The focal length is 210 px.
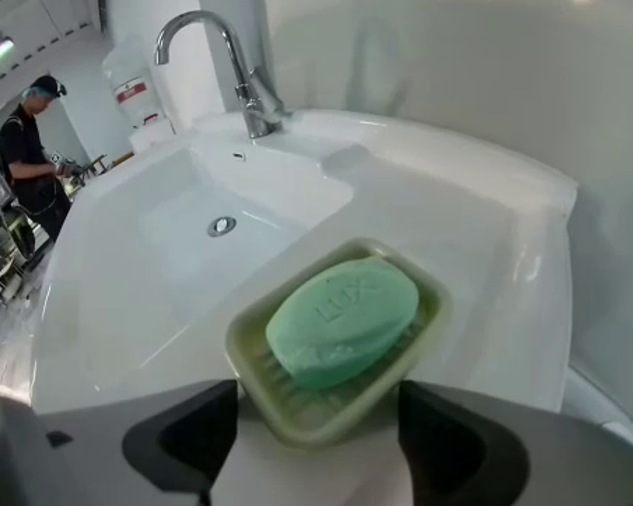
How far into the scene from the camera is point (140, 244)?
45.6 centimetres

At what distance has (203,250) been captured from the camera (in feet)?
1.330

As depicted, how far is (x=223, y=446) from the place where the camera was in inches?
2.32

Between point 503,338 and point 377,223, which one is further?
point 377,223

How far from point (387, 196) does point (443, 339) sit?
0.540ft

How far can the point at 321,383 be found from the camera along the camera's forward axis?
3.55 inches

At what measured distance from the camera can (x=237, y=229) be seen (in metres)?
0.429

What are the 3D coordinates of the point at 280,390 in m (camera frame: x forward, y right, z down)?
(0.094, -0.019, 0.070)

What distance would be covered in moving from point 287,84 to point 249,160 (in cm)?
32.6

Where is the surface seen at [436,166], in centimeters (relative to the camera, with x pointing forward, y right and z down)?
(25.4, 15.8, -11.8)

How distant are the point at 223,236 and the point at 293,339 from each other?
0.383 metres

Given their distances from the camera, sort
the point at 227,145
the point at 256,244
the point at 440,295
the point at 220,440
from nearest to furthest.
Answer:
1. the point at 220,440
2. the point at 440,295
3. the point at 256,244
4. the point at 227,145

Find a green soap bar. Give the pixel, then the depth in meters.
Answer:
(342, 318), 0.103 meters

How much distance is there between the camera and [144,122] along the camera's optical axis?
42.89 inches

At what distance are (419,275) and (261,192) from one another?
1.165 feet

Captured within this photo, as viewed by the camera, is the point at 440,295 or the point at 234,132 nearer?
the point at 440,295

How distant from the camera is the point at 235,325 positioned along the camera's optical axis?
12.1 cm

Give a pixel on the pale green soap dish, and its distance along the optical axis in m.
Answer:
[279, 397], 0.092 m

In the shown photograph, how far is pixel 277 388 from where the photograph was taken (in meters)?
0.094
